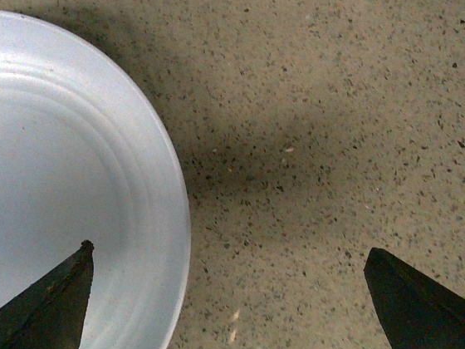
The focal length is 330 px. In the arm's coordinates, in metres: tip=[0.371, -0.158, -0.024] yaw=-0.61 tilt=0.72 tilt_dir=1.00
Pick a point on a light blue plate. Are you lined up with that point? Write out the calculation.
Light blue plate: at (33, 188)
Where the gripper would land if it went straight down: (218, 254)
Error right in the image: about -0.093 m
Error up in the image: about 0.030 m
Image right, in the arm's axes = (cos(yaw), sin(yaw)) = (cos(-0.61), sin(-0.61)) = (0.820, -0.573)
Image up, in the arm's axes = (-sin(yaw), cos(yaw)) = (0.573, 0.820)
Move = error right * image right + error up * image up = -0.093 * (0.820, -0.573) + 0.030 * (0.573, 0.820) = (-0.059, 0.078) m
New position = tip + move = (0.371, -0.158) + (-0.059, 0.078) = (0.312, -0.080) m
Distance to move = sqrt((-0.059)^2 + 0.078^2) = 0.098 m
Lined up (within 0.02 m)? 0.098 >= 0.02, so no
